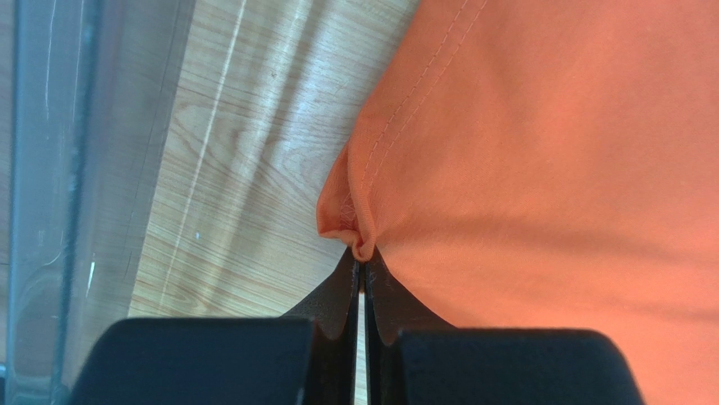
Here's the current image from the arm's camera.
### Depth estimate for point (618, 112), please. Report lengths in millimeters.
I'd estimate 134 mm.

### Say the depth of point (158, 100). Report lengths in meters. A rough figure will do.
Point (158, 100) sits about 0.13 m away.

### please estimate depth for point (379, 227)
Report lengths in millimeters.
Approximately 152 mm.

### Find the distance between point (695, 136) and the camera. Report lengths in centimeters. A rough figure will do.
Depth: 14 cm.

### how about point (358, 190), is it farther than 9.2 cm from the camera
Yep.

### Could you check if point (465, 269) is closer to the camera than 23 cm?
Yep.

